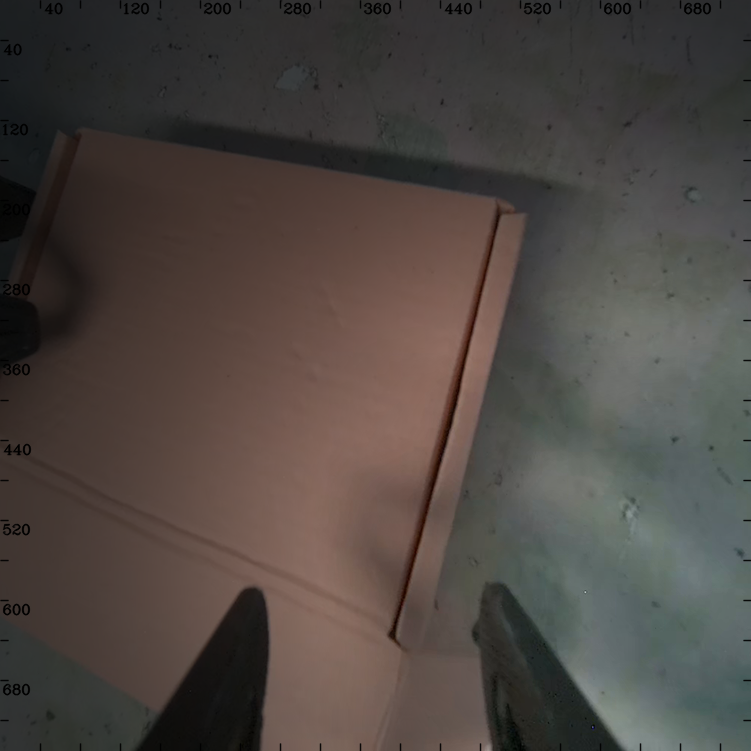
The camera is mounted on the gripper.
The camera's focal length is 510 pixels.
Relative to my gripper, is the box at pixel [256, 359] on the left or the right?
left
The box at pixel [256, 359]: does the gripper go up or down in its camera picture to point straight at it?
up
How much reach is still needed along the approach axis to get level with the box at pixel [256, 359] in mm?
58
